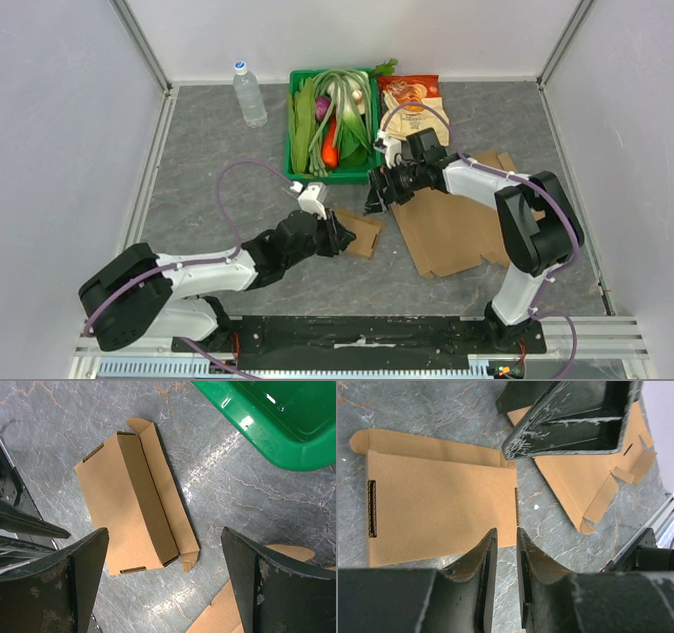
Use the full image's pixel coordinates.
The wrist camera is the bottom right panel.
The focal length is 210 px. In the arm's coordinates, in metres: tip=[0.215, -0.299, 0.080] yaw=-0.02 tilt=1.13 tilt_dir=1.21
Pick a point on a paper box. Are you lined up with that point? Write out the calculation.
Paper box: at (437, 512)
Spot straight below the gripper: (465, 536)
Error right in the picture ≈ -0.037 m
Error up in the picture ≈ 0.018 m
Picture right, in the arm's axes = (cos(yaw), sin(yaw)) = (cos(-0.02), sin(-0.02)) = (1.000, -0.020)
Picture up, in the arm's axes = (-sin(yaw), cos(yaw)) = (0.020, 1.000)
Move = error right × picture right + error up × picture up = -0.037 × (1.000, -0.020) + 0.018 × (0.020, 1.000) = (-0.037, 0.019) m
New position = tip + move = (0.215, -0.299) + (-0.037, 0.019) = (0.178, -0.280) m
Length of the move = √((-0.037)² + 0.019²) = 0.042 m
Lined up (within 0.02 m)? 0.042 ≥ 0.02, so no
